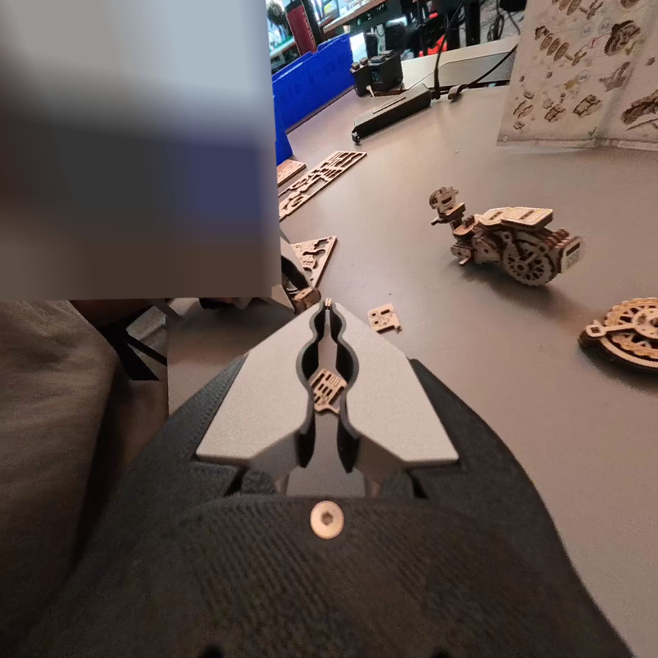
> Where along the depth axis is the spot at (114, 543), counting from the camera?
Options: 5.0 centimetres | 7.3 centimetres
5.0 centimetres
> The spot at (487, 263) is how far from the camera?
Options: 21.4 centimetres | 91.7 centimetres | 44.3 centimetres | 10.4 centimetres
21.4 centimetres
> Guess how far the spot at (110, 503) is from the lens.
Options: 11.4 centimetres | 2.8 centimetres | 5.6 centimetres
5.6 centimetres
> Distance from camera: which is greater, the spot at (296, 232) or the spot at (34, 455)?
Options: the spot at (296, 232) | the spot at (34, 455)
the spot at (296, 232)
> Report the point-to-point distance between the spot at (487, 263) and the spot at (417, 73).
Options: 63.5 centimetres | 38.4 centimetres
63.5 centimetres
> The spot at (495, 288) — depth?
Options: 19.8 centimetres | 88.9 centimetres | 9.4 centimetres | 42.0 centimetres
19.8 centimetres
